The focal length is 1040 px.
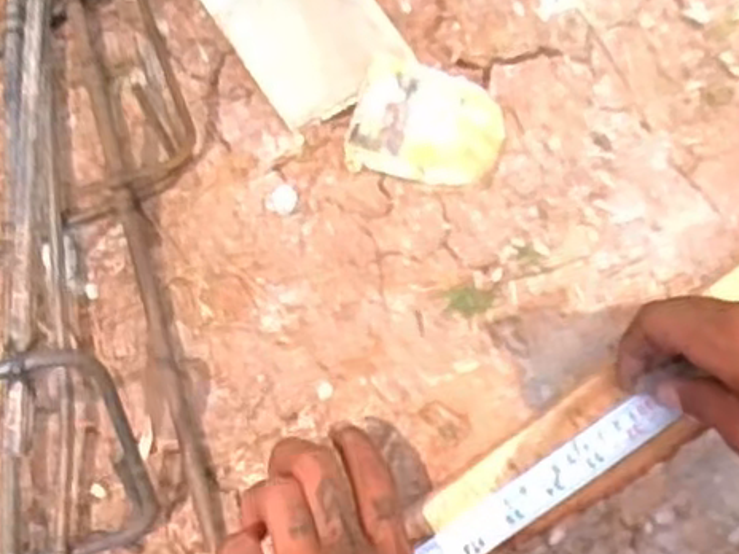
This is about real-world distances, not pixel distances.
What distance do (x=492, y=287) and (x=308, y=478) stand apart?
7.77 inches

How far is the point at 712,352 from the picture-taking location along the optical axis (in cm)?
46.5

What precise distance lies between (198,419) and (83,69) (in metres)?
0.213

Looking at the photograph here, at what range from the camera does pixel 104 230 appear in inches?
24.37

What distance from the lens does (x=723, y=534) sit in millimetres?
579

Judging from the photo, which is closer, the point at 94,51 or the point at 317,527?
the point at 317,527

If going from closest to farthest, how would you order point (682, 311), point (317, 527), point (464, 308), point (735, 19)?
1. point (317, 527)
2. point (682, 311)
3. point (464, 308)
4. point (735, 19)

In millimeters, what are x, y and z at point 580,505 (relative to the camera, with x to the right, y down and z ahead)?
(108, 116, 529)

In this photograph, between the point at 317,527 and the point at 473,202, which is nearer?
the point at 317,527

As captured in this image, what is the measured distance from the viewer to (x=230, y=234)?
2.004 ft

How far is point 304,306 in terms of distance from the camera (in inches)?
23.62

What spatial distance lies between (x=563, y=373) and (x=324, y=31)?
0.245m

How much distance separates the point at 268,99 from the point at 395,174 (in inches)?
3.46

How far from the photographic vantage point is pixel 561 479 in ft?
1.732

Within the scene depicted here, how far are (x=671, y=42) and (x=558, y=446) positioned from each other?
28.0cm

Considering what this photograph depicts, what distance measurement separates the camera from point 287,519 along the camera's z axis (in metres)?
0.435

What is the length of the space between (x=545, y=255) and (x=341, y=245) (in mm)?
120

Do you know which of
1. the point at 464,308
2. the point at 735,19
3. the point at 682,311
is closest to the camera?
the point at 682,311

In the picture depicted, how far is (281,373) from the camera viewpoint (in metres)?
0.598

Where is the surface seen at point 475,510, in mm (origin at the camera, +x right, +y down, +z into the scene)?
(53, 117, 523)

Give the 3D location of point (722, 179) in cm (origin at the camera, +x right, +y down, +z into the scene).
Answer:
(21.4, -5.9, 62.4)

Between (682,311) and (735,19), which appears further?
(735,19)

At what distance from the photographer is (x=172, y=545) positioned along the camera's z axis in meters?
0.585
